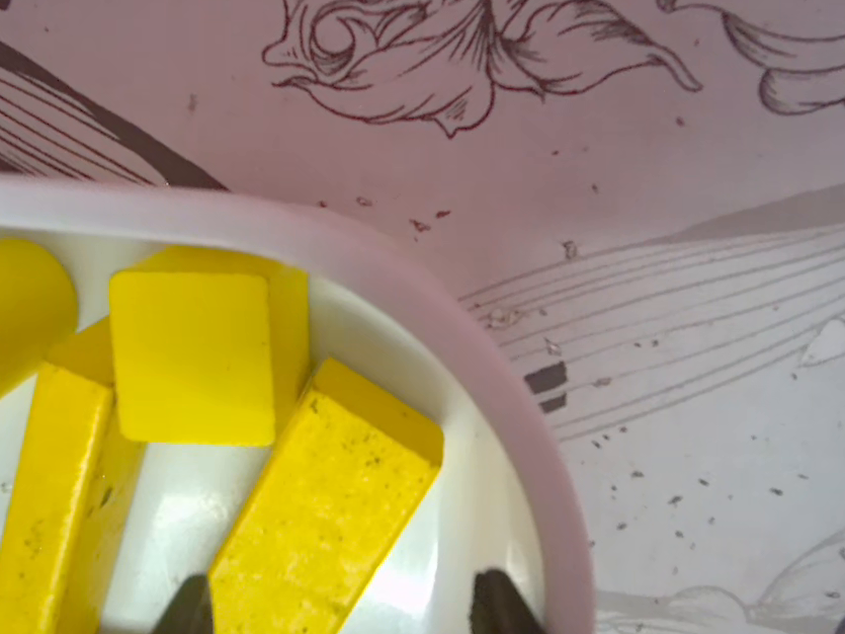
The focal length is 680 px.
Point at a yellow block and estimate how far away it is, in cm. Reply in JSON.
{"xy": [356, 455], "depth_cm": 13.3}
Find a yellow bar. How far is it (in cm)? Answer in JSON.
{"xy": [80, 459], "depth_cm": 13.1}
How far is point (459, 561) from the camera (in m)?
0.150
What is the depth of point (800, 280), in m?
0.134
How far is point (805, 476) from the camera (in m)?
0.140
